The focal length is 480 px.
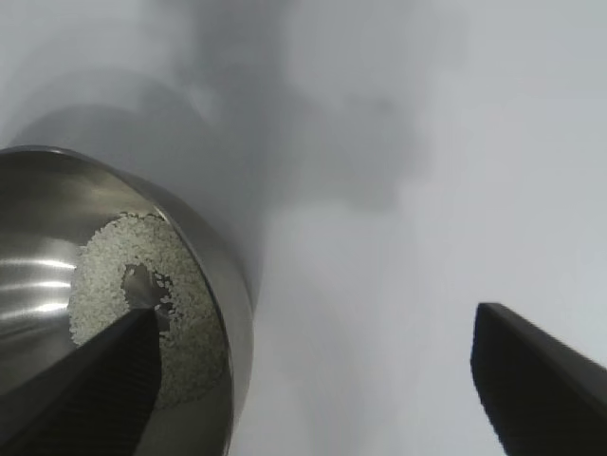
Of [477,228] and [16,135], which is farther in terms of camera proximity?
[16,135]

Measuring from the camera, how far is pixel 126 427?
10.3 cm

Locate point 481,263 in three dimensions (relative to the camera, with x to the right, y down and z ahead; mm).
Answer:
(104, 27, 290)

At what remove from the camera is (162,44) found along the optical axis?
33.9 cm

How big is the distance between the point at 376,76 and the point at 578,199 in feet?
0.451

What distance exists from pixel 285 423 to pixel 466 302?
0.140 m

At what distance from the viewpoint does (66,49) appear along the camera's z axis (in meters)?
0.358

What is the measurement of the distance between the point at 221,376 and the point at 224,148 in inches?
5.83

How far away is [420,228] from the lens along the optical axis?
11.76 inches

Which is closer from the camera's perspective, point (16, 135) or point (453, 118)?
point (453, 118)

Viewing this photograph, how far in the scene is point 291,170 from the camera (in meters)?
0.318

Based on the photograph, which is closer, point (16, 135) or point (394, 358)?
point (394, 358)

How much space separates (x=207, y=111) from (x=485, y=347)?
264 mm

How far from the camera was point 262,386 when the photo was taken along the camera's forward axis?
1.058ft

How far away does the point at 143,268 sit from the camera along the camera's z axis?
32.6cm

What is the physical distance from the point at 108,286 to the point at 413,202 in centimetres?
20.9

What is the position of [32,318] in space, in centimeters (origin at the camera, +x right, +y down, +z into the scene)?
(-18.1, 6.7, 32.4)

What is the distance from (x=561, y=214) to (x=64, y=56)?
13.82 inches

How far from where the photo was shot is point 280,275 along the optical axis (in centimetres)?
32.0

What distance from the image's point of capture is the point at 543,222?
282 mm

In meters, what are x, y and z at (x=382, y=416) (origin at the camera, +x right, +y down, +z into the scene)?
(0.047, 0.124, 0.304)
